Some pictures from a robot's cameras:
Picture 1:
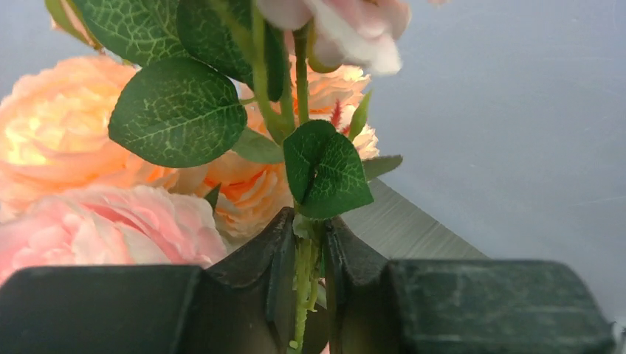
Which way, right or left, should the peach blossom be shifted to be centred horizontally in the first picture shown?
right
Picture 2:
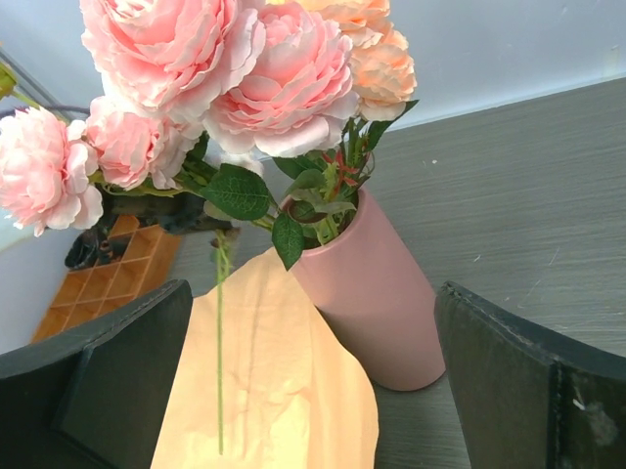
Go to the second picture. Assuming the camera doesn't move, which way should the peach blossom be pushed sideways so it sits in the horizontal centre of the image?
right
